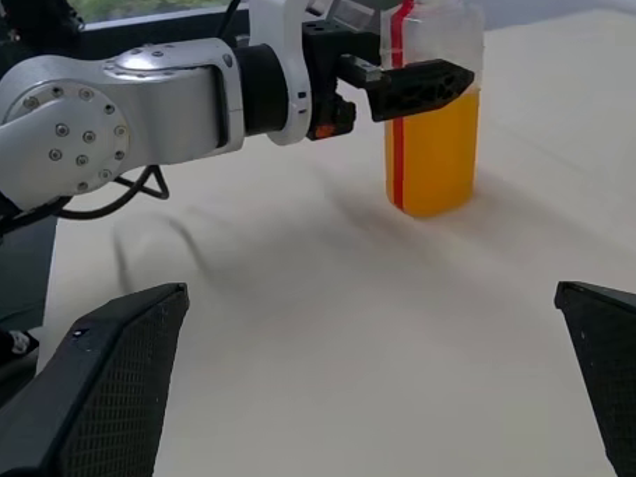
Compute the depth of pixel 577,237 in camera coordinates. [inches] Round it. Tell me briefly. Looking through the camera, pixel 577,237 is about 13 in away.
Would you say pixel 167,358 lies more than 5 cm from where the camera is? Yes.
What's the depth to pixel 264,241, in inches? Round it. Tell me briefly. Along the camera's viewing axis, pixel 264,241 is 14 in out.
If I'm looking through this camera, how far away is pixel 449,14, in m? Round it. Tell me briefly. Measured from the camera, pixel 449,14 is 0.31 m away.
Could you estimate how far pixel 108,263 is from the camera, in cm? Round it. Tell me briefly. Measured from the camera, pixel 108,263 is 37 cm away.
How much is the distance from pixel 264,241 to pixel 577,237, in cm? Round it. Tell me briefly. As the crow flies, pixel 264,241 to pixel 577,237 is 19 cm.
